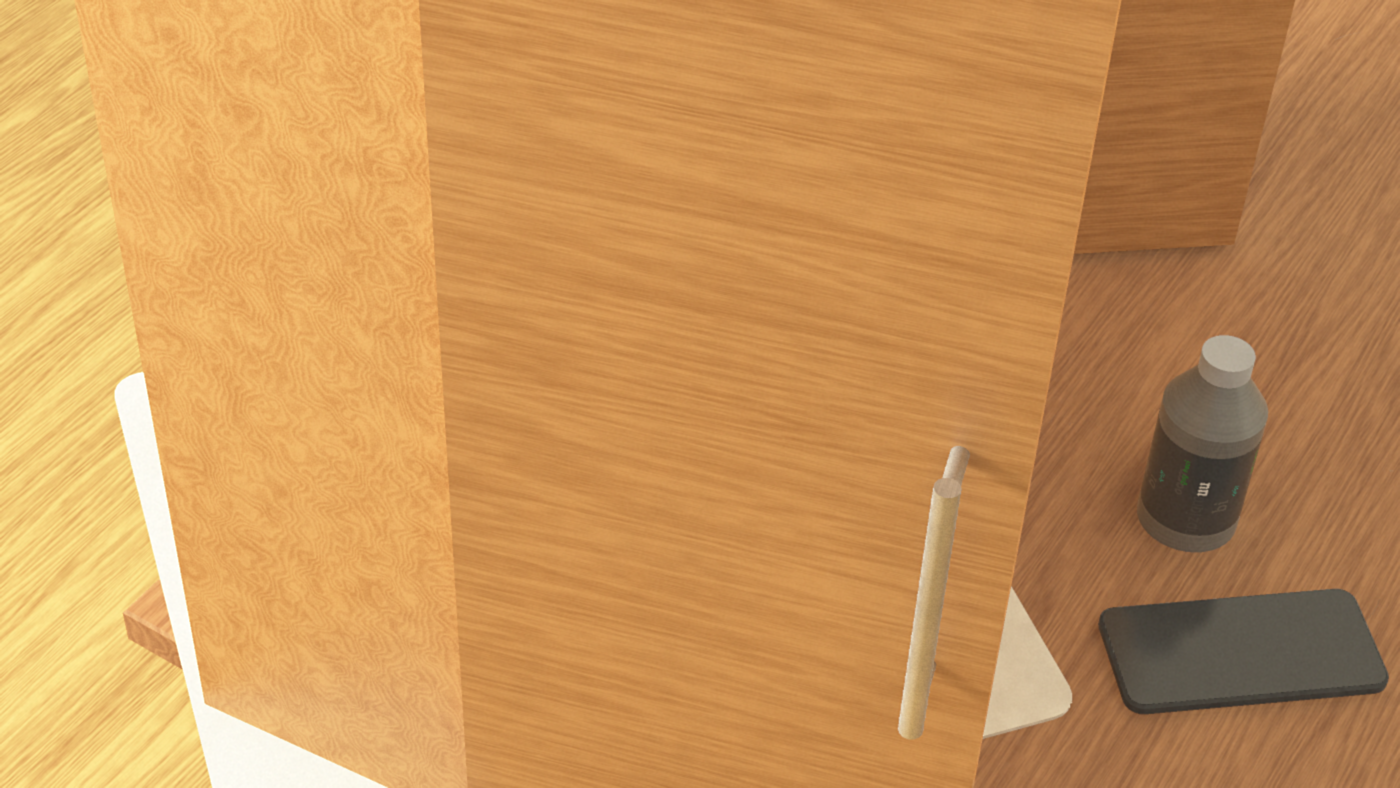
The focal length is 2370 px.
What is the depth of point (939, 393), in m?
0.932
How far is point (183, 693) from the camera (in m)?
2.363
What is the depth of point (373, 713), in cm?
122.9
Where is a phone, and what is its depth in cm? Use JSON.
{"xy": [1241, 651], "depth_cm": 135.0}
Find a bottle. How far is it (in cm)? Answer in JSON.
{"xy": [1204, 450], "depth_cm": 135.5}
